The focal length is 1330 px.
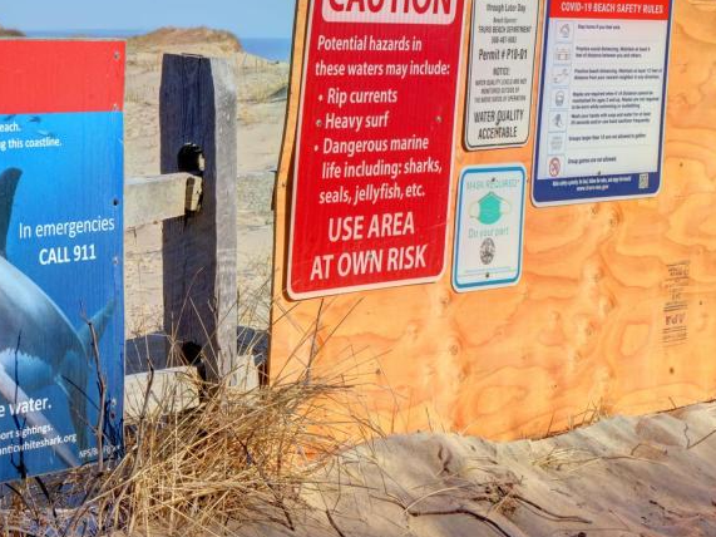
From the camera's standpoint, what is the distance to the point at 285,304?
17.2 feet

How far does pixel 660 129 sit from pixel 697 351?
4.10 feet

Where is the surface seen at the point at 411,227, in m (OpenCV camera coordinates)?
(0.22, -0.17, 5.66)

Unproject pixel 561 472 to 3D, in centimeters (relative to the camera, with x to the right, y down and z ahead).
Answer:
(90, 91, 615)

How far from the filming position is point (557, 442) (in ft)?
21.0

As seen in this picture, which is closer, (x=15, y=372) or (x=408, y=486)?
(x=15, y=372)

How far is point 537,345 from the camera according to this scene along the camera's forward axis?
20.8ft

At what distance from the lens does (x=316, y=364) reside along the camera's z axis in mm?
5417

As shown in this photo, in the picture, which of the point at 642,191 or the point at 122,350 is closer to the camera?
the point at 122,350

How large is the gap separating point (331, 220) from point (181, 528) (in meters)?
1.40

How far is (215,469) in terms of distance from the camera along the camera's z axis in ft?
16.0

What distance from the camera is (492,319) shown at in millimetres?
6103

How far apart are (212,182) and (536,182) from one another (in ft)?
5.89

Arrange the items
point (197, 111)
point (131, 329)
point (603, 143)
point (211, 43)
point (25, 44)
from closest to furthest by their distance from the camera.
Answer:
1. point (25, 44)
2. point (197, 111)
3. point (603, 143)
4. point (131, 329)
5. point (211, 43)

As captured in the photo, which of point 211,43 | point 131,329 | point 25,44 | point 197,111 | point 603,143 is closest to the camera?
point 25,44

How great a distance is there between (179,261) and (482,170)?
1.52 metres

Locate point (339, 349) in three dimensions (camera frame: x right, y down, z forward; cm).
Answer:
(-8, 33, 548)

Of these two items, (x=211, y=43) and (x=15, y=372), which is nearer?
(x=15, y=372)

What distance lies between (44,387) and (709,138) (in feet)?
12.9

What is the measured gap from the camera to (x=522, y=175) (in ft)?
19.9

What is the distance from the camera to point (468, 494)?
5607 millimetres

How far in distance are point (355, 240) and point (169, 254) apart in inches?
31.2

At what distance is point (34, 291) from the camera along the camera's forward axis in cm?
438
